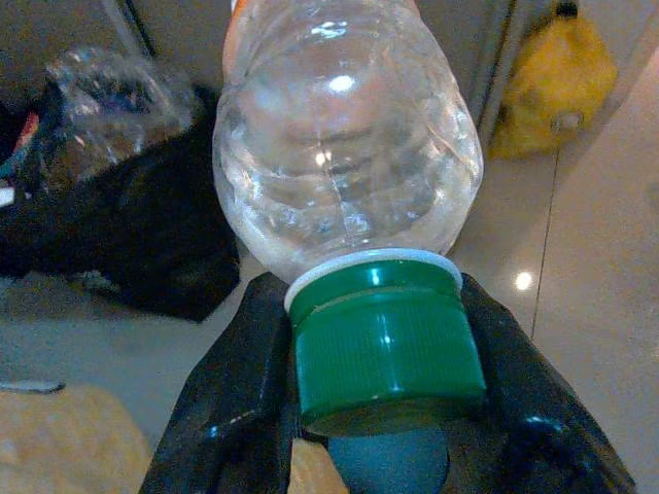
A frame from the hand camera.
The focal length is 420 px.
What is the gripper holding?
A clear plastic bottle
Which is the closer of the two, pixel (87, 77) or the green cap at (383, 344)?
the green cap at (383, 344)
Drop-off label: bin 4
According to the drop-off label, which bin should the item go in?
Bin 4
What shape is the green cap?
Round, like a short cylinder
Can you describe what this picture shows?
A black gripper holds a clear plastic bottle with a green cap above a shiny floor, with a dark bag and a yellow object in the background.
